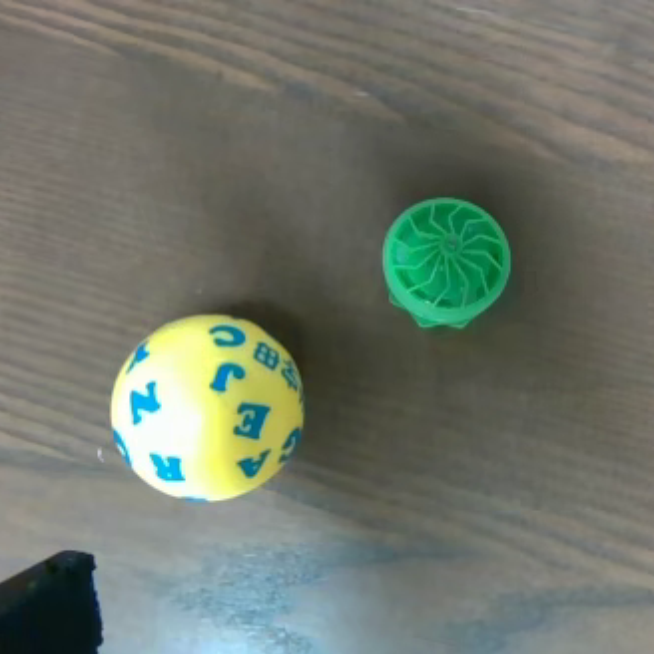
Q: With left and right reversed by mistake, which of the yellow ball near (208, 389) or the green toy near (447, 262) would be picked as 'the one on the left'?
A: the green toy
Q: If my eyes are on the green toy near (447, 262) and I'm where the camera is, should I glance left or right to spot the yellow ball near (208, 389)?
A: left
